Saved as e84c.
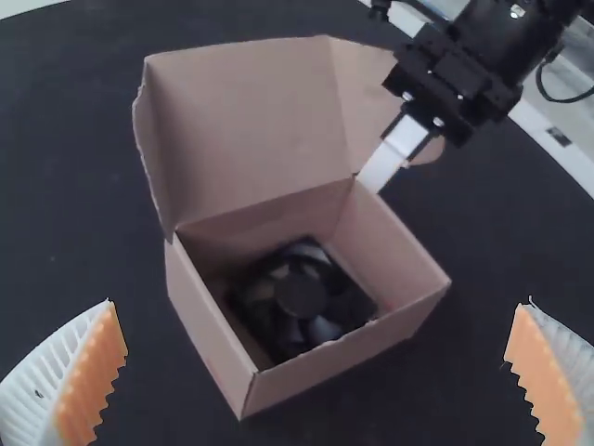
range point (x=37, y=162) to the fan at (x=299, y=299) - 0.328 meters
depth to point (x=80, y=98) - 0.562 meters
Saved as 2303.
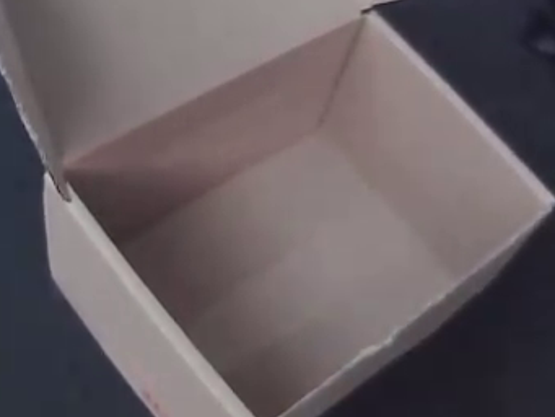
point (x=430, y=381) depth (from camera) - 0.419 meters
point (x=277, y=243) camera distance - 0.441 meters
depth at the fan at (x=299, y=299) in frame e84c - 0.393 meters
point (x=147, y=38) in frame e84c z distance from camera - 0.694 meters
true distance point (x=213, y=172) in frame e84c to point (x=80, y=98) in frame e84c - 0.328 meters
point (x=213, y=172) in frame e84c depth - 0.362 meters
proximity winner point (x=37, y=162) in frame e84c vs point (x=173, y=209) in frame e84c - Point (x=173, y=209) in frame e84c
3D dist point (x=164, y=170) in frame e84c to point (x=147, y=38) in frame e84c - 0.463 meters
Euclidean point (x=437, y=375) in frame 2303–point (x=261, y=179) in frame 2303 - 0.133 meters
